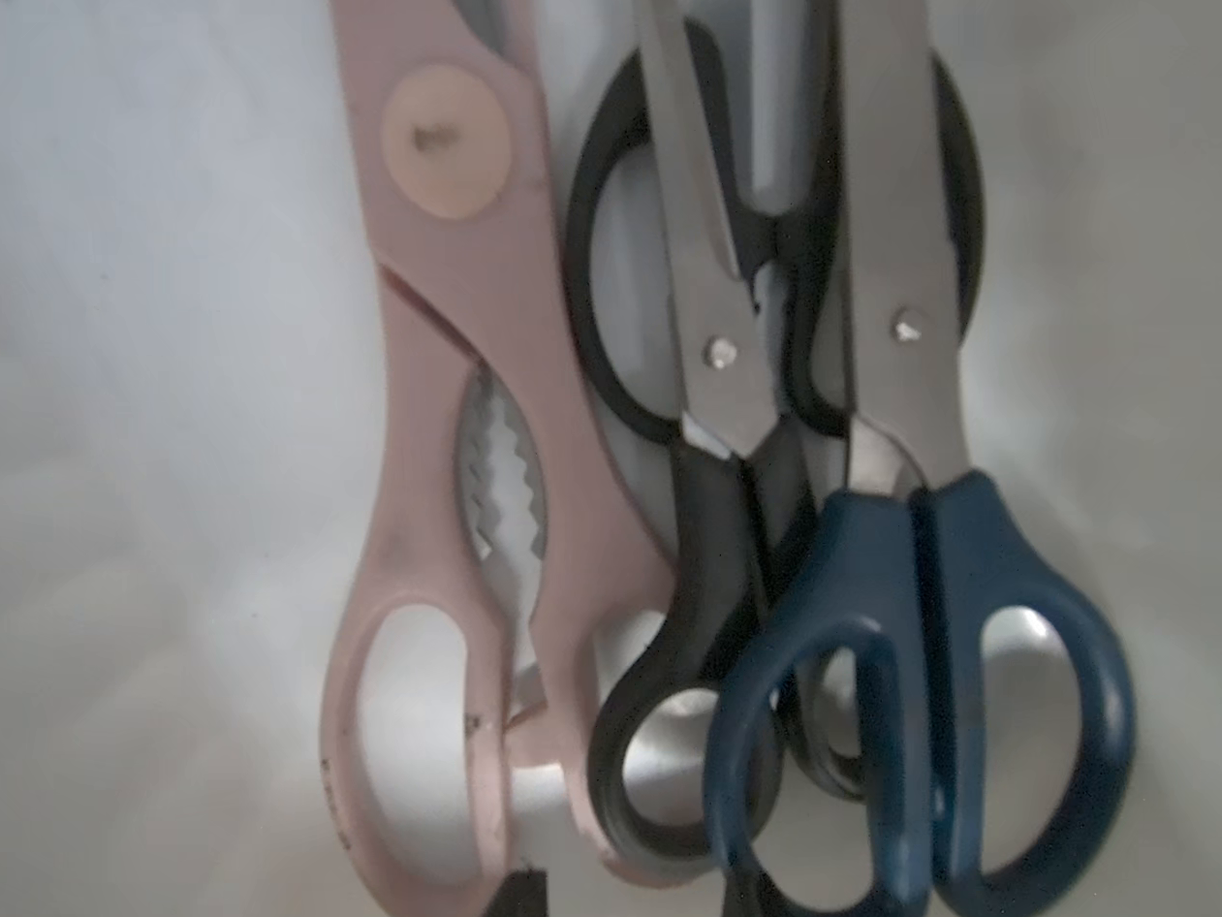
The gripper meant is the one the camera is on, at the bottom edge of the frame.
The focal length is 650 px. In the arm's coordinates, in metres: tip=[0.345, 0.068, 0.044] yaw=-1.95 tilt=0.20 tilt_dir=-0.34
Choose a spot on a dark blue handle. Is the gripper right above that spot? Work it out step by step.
Dark blue handle: at (987, 568)
Going straight down, the gripper lands at: (638, 763)
Offset right in the image ~ 0.050 m
Offset up in the image ~ 0.045 m
Image right, in the arm's axes = (cos(yaw), sin(yaw)) = (cos(-1.95), sin(-1.95)) = (-0.370, -0.929)
Image up, in the arm's axes = (-sin(yaw), cos(yaw)) = (0.929, -0.370)
Move = offset right * image right + offset up * image up = 0.050 * (-0.370, -0.929) + 0.045 * (0.929, -0.370) = (0.023, -0.063) m
Goal = tip + move = (0.345, 0.068) + (0.023, -0.063) = (0.368, 0.005) m
Distance to move = sqrt(0.023**2 + (-0.063)**2) = 0.067 m
Lined up (within 0.02 m)? 0.067 >= 0.02, so no
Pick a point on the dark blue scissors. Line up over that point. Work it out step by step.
Dark blue scissors: at (924, 560)
Going straight down, the gripper lands at: (638, 763)
Offset right in the image ~ 0.041 m
Offset up in the image ~ 0.046 m
Image right, in the arm's axes = (cos(yaw), sin(yaw)) = (cos(-1.95), sin(-1.95)) = (-0.370, -0.929)
Image up, in the arm's axes = (-sin(yaw), cos(yaw)) = (0.929, -0.370)
Move = offset right * image right + offset up * image up = 0.041 * (-0.370, -0.929) + 0.046 * (0.929, -0.370) = (0.028, -0.055) m
Goal = tip + move = (0.345, 0.068) + (0.028, -0.055) = (0.373, 0.013) m
Distance to move = sqrt(0.028**2 + (-0.055)**2) = 0.062 m
Lined up before the move (within 0.02 m)? 0.062 >= 0.02, so no
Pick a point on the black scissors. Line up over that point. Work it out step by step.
Black scissors: at (736, 443)
Going straight down, the gripper lands at: (638, 763)
Offset right in the image ~ 0.015 m
Offset up in the image ~ 0.061 m
Image right, in the arm's axes = (cos(yaw), sin(yaw)) = (cos(-1.95), sin(-1.95)) = (-0.370, -0.929)
Image up, in the arm's axes = (-sin(yaw), cos(yaw)) = (0.929, -0.370)
Move = offset right * image right + offset up * image up = 0.015 * (-0.370, -0.929) + 0.061 * (0.929, -0.370) = (0.051, -0.037) m
Goal = tip + move = (0.345, 0.068) + (0.051, -0.037) = (0.396, 0.031) m
Distance to move = sqrt(0.051**2 + (-0.037)**2) = 0.063 m
Lined up before the move (within 0.02 m)? 0.063 >= 0.02, so no
